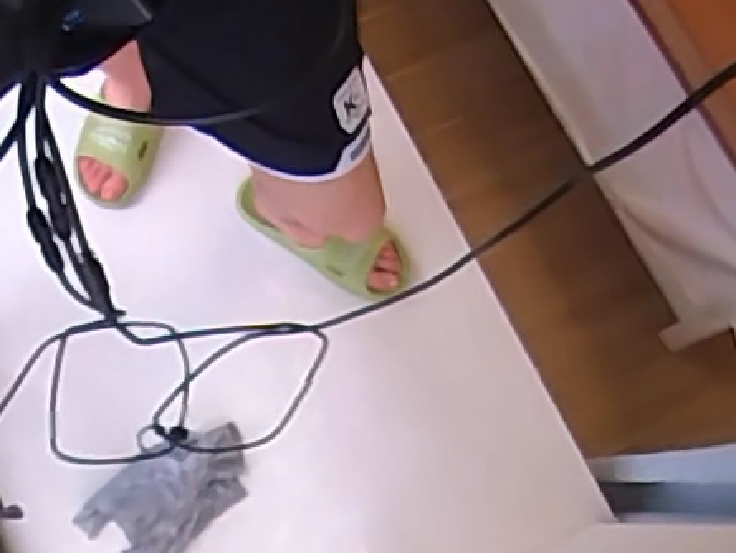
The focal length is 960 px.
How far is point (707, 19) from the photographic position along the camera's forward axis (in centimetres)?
163.1

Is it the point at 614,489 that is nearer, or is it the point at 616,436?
the point at 614,489

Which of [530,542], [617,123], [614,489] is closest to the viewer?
[530,542]

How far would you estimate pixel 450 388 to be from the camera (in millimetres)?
1298

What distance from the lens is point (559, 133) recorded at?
2004 mm

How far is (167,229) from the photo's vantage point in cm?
135.7

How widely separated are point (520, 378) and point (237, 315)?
0.40 m

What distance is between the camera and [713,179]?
5.157 ft

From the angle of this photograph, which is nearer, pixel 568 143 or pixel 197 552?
pixel 197 552

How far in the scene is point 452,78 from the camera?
207.9 centimetres

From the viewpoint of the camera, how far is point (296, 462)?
4.250 feet

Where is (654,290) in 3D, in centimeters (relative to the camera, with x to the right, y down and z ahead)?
(57.7, 2.8, 197.1)

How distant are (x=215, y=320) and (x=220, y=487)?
23.4cm

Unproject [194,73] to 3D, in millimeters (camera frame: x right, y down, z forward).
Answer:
(-131, -153, 722)

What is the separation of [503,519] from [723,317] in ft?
2.18

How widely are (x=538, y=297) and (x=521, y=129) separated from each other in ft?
1.16

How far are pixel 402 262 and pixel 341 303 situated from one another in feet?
0.36

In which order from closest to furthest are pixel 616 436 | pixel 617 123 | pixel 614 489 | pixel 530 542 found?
pixel 530 542, pixel 614 489, pixel 617 123, pixel 616 436

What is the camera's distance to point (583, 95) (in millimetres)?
1768

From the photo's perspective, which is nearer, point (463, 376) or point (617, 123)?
point (463, 376)

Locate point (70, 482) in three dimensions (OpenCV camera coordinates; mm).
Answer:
(-393, 272, 1263)

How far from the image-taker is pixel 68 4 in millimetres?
485

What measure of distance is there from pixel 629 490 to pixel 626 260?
0.77 metres
